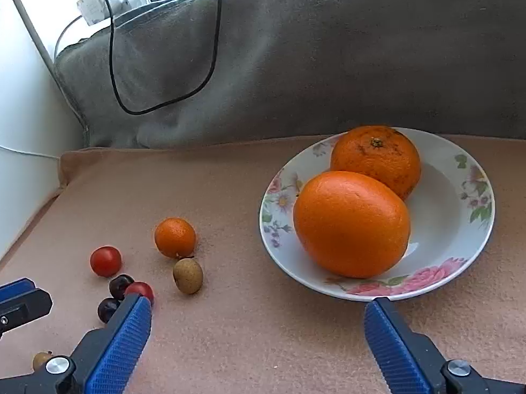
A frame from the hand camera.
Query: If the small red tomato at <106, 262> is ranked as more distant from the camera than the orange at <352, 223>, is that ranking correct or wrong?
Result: correct
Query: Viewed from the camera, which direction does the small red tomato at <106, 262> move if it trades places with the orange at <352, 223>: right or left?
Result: right
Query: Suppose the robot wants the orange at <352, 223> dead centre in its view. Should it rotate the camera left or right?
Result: right
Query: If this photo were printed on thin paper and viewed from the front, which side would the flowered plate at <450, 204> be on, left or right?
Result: right
